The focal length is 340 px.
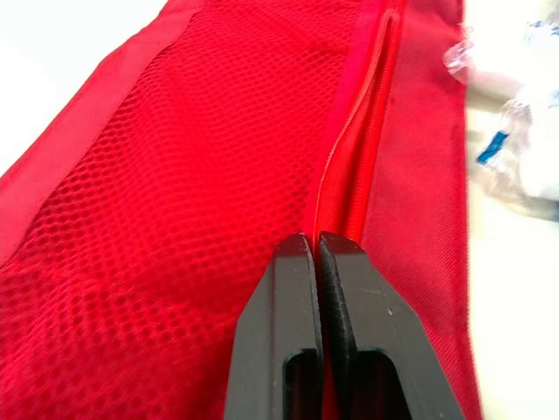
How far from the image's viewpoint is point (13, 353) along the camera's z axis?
0.086 meters

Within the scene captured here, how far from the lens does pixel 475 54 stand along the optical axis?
0.130m

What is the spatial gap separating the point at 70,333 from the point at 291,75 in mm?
122

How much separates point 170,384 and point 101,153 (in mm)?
86

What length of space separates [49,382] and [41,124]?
0.112 metres

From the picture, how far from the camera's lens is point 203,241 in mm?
101

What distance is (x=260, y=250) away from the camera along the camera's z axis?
0.101 metres

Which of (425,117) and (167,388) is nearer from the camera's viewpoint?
(167,388)

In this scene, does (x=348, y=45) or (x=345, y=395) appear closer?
(x=345, y=395)

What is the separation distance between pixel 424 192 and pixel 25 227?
0.421 feet

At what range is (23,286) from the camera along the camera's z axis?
9.7 centimetres

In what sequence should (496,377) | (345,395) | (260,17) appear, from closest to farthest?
(345,395) < (496,377) < (260,17)

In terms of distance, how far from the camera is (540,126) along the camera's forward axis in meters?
0.114

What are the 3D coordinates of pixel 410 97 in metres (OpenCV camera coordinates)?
(0.052, -0.045, 0.136)

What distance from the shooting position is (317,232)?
100 mm

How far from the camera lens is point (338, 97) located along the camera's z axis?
0.443ft

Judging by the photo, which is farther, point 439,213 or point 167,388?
point 439,213

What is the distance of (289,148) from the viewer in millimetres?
123

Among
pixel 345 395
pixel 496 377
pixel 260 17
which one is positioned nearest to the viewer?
pixel 345 395

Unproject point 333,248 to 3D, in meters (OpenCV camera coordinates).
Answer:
(0.012, 0.009, 0.081)

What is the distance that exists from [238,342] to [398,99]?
114mm

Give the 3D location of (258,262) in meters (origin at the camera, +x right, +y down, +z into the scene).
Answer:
(-0.006, 0.015, 0.098)

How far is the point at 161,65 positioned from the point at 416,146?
0.117 meters
